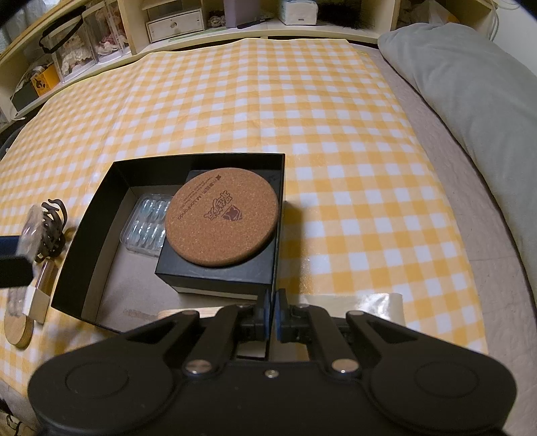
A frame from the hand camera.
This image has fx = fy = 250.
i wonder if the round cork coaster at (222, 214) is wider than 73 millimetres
yes
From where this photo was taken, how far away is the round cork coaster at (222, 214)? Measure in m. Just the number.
0.197
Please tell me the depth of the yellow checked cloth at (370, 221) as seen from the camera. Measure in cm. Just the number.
25.5
